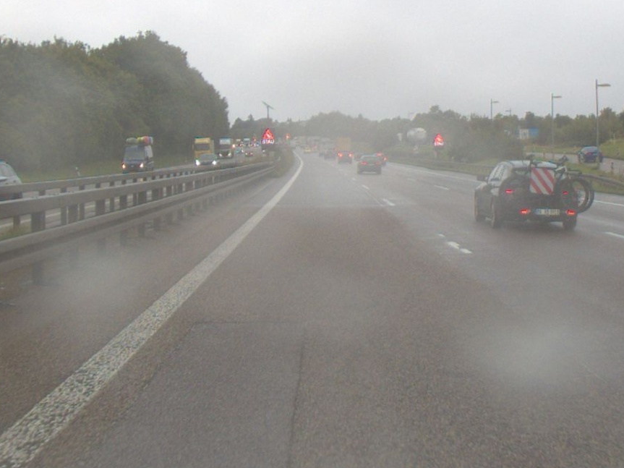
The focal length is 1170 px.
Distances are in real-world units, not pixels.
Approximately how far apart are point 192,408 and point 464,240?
49.6ft

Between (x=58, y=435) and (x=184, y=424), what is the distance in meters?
0.72

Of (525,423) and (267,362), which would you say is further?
(267,362)

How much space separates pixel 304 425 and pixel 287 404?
65cm

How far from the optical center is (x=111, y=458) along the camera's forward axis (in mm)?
5997

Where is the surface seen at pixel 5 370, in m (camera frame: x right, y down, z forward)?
(-2.19, 0.92, 8.50)

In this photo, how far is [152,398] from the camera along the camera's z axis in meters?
7.52

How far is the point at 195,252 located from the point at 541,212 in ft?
25.0

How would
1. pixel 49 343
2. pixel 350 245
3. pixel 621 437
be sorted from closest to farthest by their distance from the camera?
pixel 621 437, pixel 49 343, pixel 350 245

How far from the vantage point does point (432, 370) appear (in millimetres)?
8470

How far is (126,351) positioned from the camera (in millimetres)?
9408

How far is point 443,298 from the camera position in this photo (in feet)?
42.2

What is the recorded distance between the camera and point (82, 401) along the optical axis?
24.5 ft

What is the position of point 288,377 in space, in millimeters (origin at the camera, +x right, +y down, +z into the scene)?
(-160, 950, 8250)

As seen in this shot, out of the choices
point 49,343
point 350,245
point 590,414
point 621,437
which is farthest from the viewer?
point 350,245

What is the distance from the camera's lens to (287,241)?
2152 cm

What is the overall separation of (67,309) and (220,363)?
3.54 metres

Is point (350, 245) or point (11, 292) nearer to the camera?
point (11, 292)

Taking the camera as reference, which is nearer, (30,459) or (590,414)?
(30,459)

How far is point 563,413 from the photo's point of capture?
704 centimetres

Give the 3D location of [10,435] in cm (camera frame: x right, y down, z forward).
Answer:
(-165, 105, 654)

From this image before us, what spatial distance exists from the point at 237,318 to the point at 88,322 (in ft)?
4.55

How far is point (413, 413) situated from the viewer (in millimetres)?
7095
